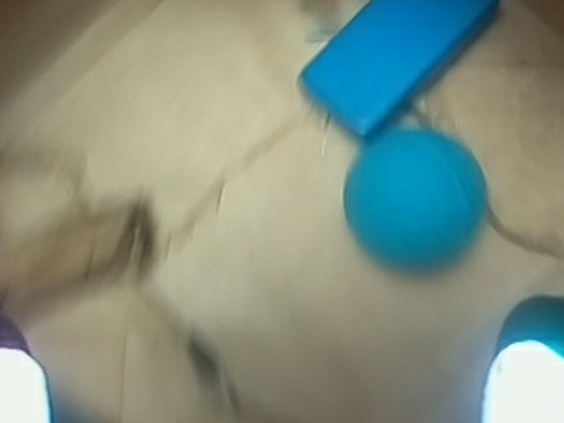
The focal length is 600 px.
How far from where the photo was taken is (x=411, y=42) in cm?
17.8

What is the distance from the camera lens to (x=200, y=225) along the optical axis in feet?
0.636

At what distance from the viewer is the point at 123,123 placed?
0.646ft

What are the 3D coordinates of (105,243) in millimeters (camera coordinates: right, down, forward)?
(-55, 10, 185)

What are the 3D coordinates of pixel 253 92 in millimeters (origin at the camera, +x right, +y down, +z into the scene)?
(-9, -39, 196)

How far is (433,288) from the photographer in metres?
0.189

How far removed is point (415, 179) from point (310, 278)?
4.8 cm

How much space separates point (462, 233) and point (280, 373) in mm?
70

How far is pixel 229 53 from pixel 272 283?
7.8 cm

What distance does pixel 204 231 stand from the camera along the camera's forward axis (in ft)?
0.635

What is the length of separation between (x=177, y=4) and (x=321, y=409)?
14.1cm

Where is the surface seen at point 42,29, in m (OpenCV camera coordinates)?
(-0.080, -0.060, 0.188)

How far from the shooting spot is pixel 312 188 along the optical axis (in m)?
0.194

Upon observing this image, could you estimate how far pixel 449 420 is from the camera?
185mm

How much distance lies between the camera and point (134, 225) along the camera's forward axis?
0.189 metres

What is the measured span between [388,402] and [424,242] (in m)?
0.053

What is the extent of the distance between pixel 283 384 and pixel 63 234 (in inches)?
3.25

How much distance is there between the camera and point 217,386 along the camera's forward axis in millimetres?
189
